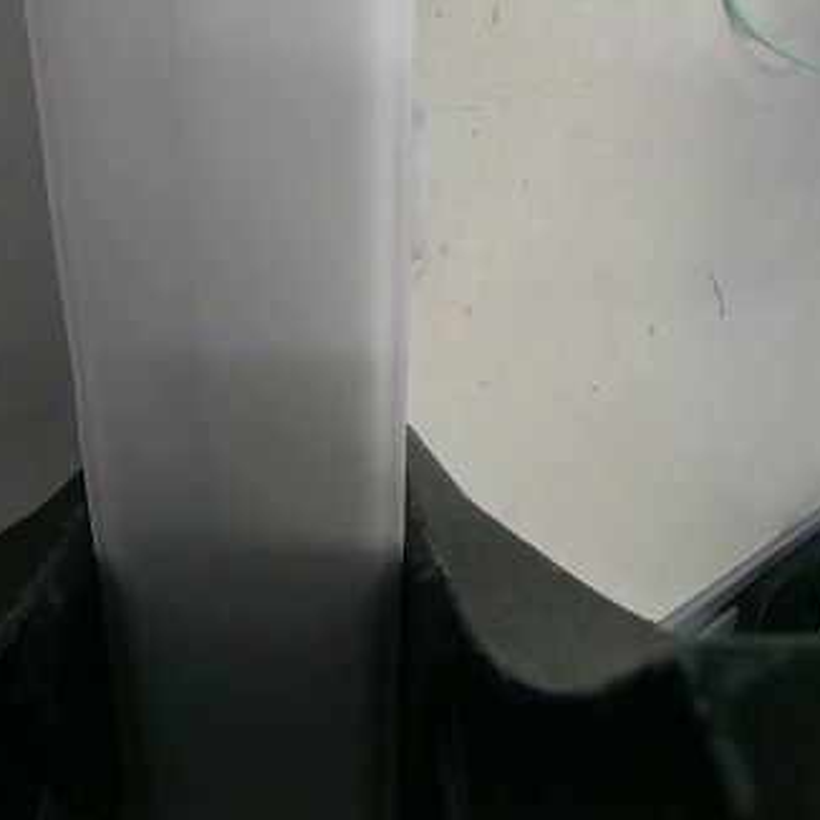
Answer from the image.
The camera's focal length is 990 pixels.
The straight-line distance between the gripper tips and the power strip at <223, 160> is 3 inches.
